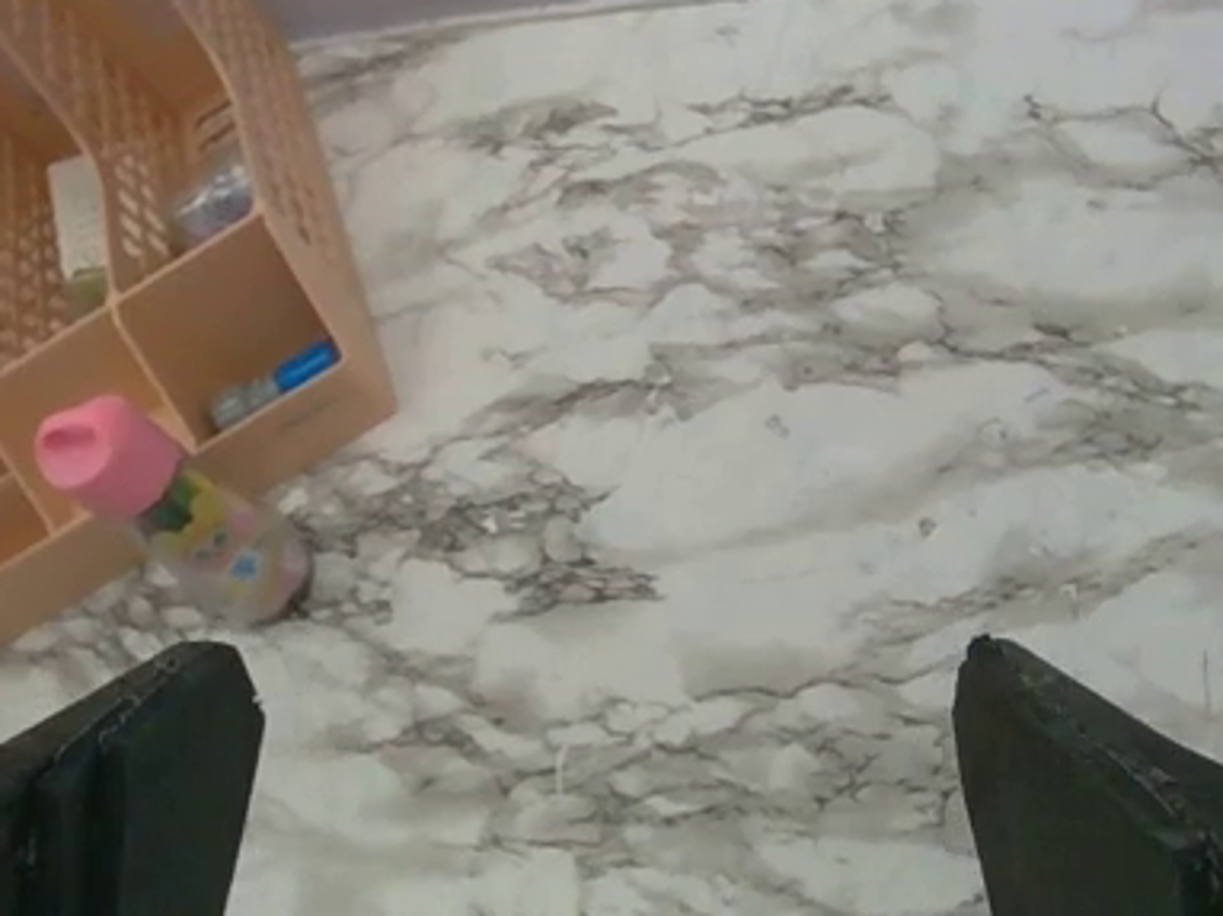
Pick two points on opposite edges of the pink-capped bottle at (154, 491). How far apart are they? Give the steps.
Real span ≈ 12.6 cm
Edges: (55, 412), (292, 601)
Apparent span = √((292 - 55)² + (601 - 412)²) = 303 px
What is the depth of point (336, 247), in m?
0.686
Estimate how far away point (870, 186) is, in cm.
59.4
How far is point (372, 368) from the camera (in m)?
0.635
